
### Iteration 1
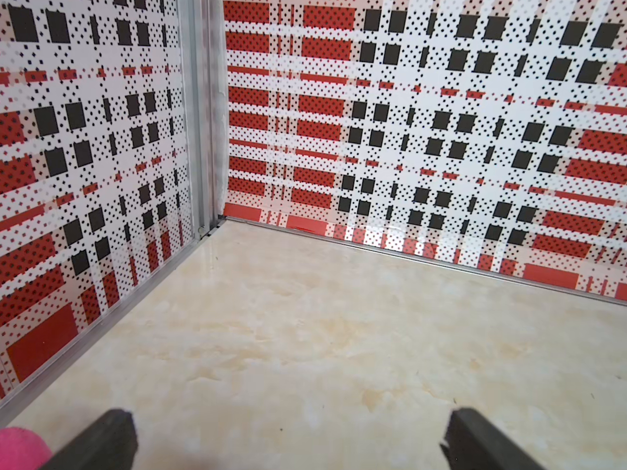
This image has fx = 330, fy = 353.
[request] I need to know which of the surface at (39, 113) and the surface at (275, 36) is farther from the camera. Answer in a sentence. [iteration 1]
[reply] Between the surface at (39, 113) and the surface at (275, 36), the greater distance from the camera belongs to the surface at (275, 36).

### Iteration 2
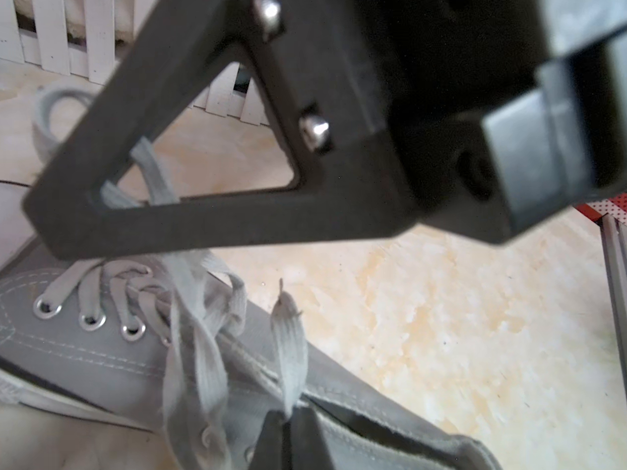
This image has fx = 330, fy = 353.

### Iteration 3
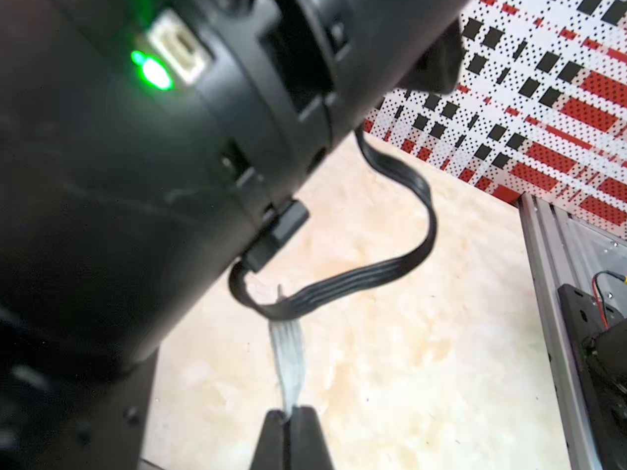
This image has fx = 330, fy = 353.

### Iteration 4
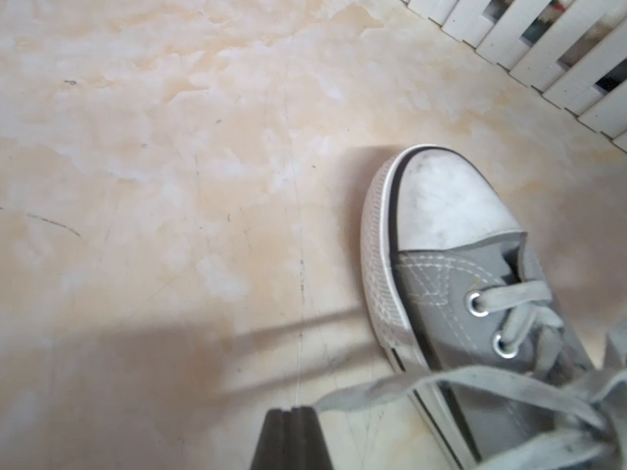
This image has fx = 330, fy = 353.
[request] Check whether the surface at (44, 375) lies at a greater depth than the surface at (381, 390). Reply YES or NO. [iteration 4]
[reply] NO
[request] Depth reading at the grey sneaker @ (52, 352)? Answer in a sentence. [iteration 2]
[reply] The distance between the camera and the grey sneaker @ (52, 352) comes out to 114 mm.
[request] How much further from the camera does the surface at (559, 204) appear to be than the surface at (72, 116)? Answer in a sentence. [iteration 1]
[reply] With the surface at (72, 116) set to zero depth, the surface at (559, 204) sits at 181 mm.
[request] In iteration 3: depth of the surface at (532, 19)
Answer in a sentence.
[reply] In camera coordinates, the surface at (532, 19) has a depth of 461 mm.
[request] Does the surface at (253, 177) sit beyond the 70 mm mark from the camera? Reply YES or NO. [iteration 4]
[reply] YES
